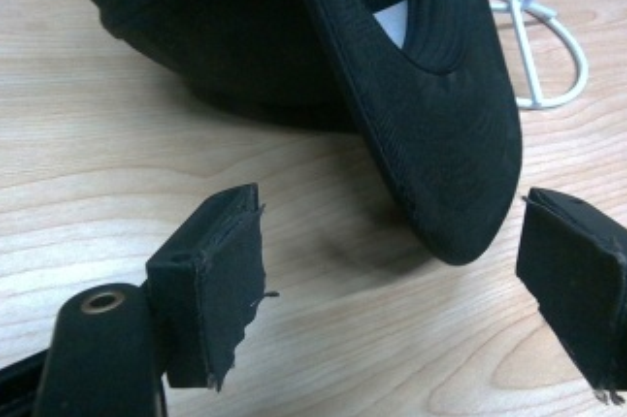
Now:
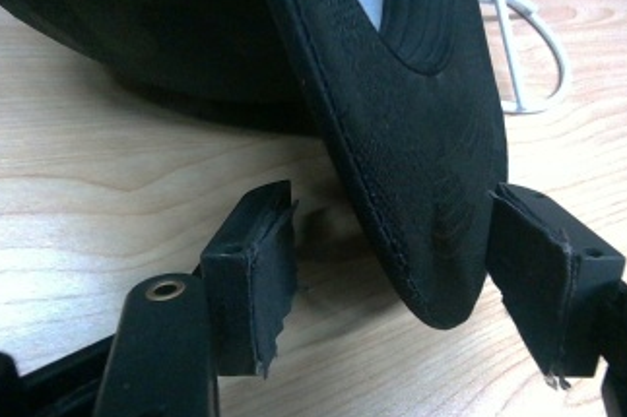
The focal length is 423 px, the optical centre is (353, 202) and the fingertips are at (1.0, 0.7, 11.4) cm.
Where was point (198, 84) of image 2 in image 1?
[262, 89]
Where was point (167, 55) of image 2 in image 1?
[242, 66]
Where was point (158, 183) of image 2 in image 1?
[228, 171]
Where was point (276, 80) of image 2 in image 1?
[320, 82]
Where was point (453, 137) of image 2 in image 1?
[466, 127]
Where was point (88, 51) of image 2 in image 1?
[183, 71]
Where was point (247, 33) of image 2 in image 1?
[300, 47]
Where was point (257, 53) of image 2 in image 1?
[306, 61]
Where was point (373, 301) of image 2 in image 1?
[402, 262]
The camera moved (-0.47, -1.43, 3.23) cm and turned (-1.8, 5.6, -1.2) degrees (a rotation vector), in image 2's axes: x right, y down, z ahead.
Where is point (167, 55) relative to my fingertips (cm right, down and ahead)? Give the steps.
Match in image 1: (242, 66)
Lens distortion: small
Without the rotation = (242, 66) rotated by (1.8, -5.6, 1.2) degrees = (198, 44)
Parallax in x = 198 - 167 = 31 px
Pixels from centre = 198 - 353 = -155 px
Depth = (focal length * move right - pixels from centre * move ahead) / parallax = (423 * (-0.47) - (-155) * 3.23) / 31 = (-198.81 - (-500.65)) / 31 = 301.84 / 31 = 9.7 cm
Right of the camera = (x - centre x) * depth / focal length = (167 - 353) * 9.7 / 423 = -4.3 cm
Down from the camera = (y - centre y) * depth / focal length = (55 - 202) * 9.7 / 423 = -3.4 cm
From the fingertips = (right, down, depth) - fingertips = (-4.3, -3.4, 9.7) - (1.0, 0.7, 11.4) = (-5.3, -4.1, -1.7) cm
Is that point where the fingertips would close? no
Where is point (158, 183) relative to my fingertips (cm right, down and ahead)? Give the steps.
Match in image 1: (228, 171)
Lens distortion: small
Without the rotation = (228, 171) rotated by (1.8, -5.6, 1.2) degrees = (182, 153)
Parallax in y = 153 - 183 = -30 px
Pixels from centre = 153 - 202 = -49 px
Depth = (focal length * move down - pixels from centre * move ahead) / parallax = (423 * (-1.43) - (-49) * 3.23) / (-30) = (-604.89 - (-158.27)) / (-30) = -446.62 / (-30) = 14.9 cm
Right of the camera = (x - centre x) * depth / focal length = (158 - 353) * 14.9 / 423 = -6.9 cm
Down from the camera = (y - centre y) * depth / focal length = (183 - 202) * 14.9 / 423 = -0.7 cm
From the fingertips = (right, down, depth) - fingertips = (-6.9, -0.7, 14.9) - (1.0, 0.7, 11.4) = (-7.9, -1.4, 3.5) cm
Is that point where the fingertips would close? no
